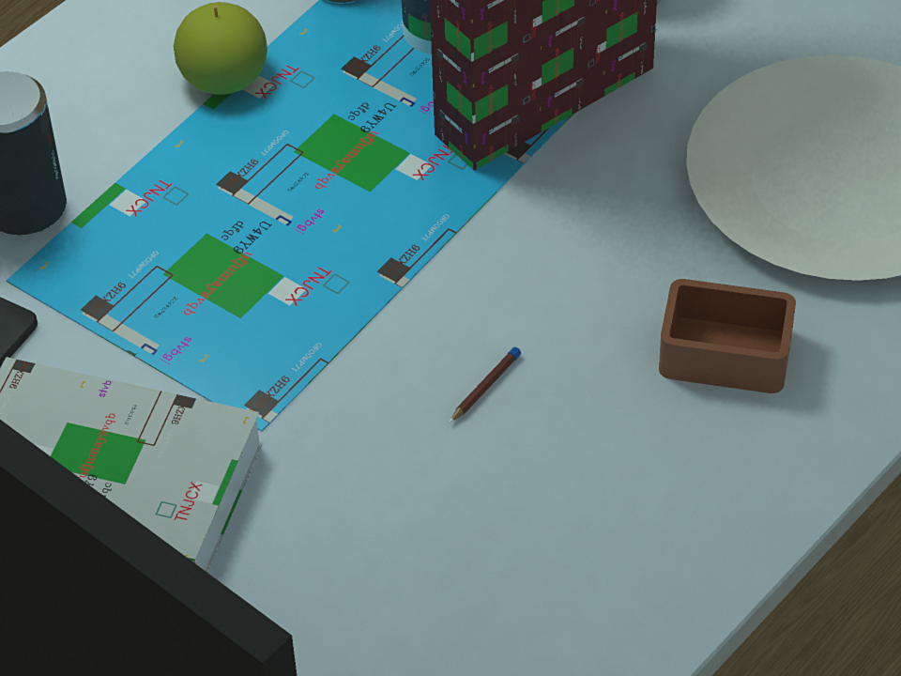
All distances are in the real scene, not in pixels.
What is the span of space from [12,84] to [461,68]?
0.343 m

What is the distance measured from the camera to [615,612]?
5.721 feet

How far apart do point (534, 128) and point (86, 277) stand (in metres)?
0.378

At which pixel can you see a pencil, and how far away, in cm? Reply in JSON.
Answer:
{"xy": [486, 383], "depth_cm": 186.8}

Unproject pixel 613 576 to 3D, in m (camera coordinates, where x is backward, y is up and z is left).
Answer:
(-1.763, -0.167, -0.114)

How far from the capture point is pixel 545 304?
1927 millimetres

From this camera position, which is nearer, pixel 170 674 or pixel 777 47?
pixel 170 674

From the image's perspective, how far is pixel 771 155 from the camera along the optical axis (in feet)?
6.624

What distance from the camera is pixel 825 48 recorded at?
2.103 m

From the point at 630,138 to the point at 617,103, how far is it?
0.041 metres

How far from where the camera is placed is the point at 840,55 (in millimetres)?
2069

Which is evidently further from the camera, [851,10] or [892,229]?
[851,10]

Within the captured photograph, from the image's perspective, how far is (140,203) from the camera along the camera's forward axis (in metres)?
2.003

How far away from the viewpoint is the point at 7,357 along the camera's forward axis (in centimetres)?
185.8

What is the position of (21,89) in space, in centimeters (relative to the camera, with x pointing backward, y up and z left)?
(-191.7, 18.8, 32.6)

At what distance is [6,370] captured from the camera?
1.850 metres

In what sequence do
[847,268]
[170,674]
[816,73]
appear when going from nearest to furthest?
1. [170,674]
2. [847,268]
3. [816,73]

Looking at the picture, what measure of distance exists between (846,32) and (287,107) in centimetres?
47.2
